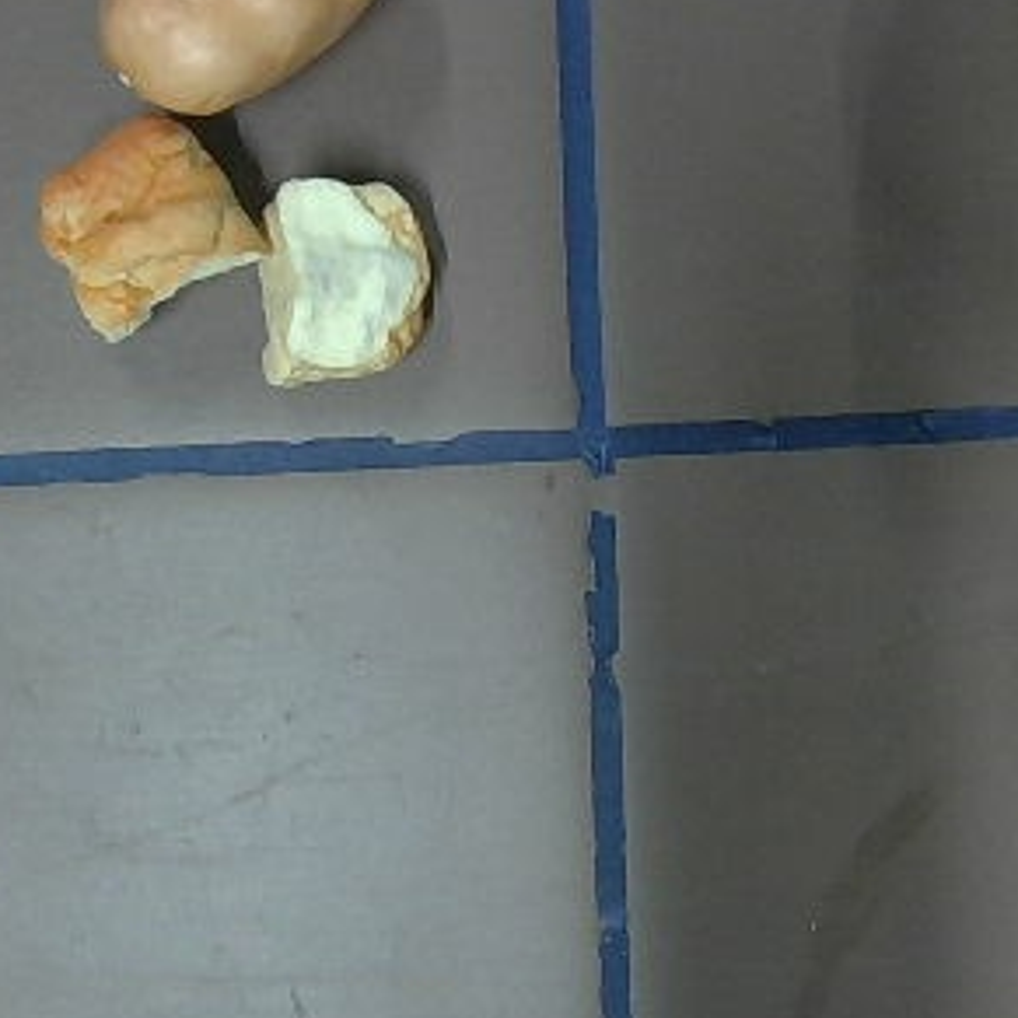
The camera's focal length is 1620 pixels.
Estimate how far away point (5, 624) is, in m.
0.516
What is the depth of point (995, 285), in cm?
49.1
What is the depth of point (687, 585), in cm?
50.8
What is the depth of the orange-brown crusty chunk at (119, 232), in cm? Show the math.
Physical span ≈ 5.2 cm
Edges: (63, 265), (221, 175)
Apparent span = √((221 - 63)² + (265 - 175)²) = 182 px
Distance from the camera = focal length · physical span / apparent span = 1620 · 5.2 / 182 = 46.3 cm
